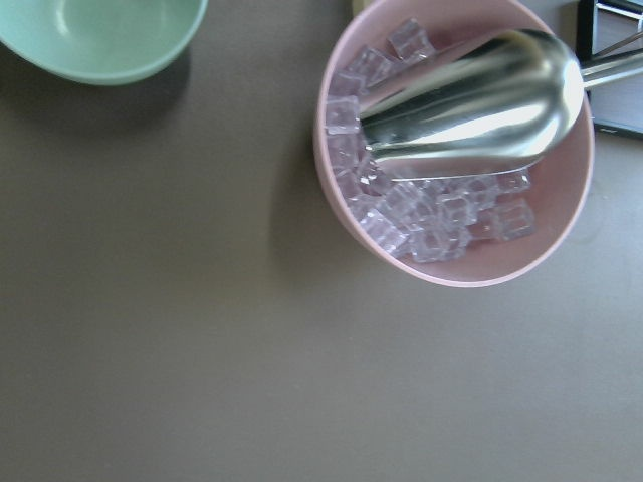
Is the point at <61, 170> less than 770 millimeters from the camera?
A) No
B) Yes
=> B
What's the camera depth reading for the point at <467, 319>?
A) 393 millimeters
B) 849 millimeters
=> A
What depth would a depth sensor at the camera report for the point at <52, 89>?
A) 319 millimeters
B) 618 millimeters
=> A
